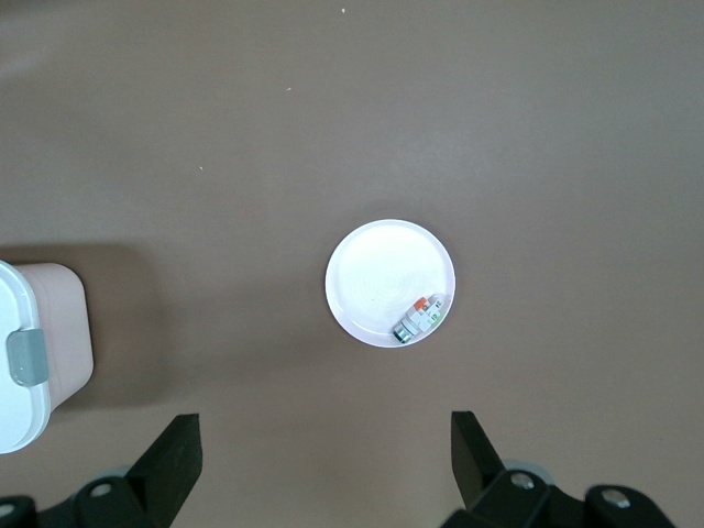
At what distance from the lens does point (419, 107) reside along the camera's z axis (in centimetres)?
59.2

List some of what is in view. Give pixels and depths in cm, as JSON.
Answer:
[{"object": "pink plate", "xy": [374, 276], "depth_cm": 62.0}]

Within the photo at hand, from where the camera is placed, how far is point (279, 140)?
602 millimetres

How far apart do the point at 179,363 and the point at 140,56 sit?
0.447 metres

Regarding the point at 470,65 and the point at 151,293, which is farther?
the point at 151,293

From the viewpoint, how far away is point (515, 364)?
63.4cm

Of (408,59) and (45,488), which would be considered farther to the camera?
(45,488)

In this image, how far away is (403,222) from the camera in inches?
23.59

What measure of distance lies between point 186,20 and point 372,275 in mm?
440

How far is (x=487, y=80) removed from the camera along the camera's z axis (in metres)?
0.585

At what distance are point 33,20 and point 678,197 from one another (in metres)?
0.938

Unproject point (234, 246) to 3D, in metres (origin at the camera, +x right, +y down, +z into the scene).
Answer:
(-0.175, -0.028, 0.622)

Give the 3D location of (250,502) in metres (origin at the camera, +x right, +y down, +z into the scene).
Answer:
(-0.166, 0.376, 0.671)

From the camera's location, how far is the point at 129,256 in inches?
24.68

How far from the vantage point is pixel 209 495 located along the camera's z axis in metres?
0.671

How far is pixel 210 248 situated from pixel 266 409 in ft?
0.853

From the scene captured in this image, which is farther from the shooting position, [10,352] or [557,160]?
[557,160]

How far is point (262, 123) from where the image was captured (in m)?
0.599
